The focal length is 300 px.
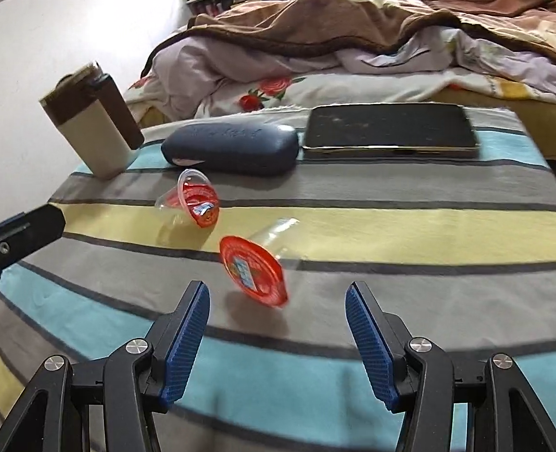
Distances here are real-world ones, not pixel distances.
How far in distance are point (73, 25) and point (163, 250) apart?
5.348 feet

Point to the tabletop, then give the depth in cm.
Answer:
(450,232), 16.3 cm

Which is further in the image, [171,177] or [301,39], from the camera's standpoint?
[301,39]

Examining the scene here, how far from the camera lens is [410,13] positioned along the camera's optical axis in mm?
577

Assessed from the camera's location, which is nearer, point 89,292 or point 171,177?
point 89,292

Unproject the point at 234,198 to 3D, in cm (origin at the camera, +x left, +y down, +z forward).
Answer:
(3.4, -2.2, 23.5)

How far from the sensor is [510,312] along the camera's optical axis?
0.118 meters

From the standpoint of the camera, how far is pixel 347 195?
0.679ft

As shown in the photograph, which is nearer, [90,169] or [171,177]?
[171,177]

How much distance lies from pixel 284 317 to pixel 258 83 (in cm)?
65.1

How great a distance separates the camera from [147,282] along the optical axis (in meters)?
0.197

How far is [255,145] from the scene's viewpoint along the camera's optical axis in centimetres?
23.6

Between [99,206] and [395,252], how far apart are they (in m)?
0.290

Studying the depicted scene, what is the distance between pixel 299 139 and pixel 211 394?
0.705 ft

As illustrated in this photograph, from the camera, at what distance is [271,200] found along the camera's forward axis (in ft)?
0.730

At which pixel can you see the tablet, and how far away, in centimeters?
(390, 132), 23.4 centimeters

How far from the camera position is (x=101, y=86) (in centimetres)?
23.4

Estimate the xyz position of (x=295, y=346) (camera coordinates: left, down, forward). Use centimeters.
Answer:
(-0.9, 6.3, 14.6)

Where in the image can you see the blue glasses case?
(229, 148)

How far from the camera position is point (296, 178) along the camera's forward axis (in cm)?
23.3
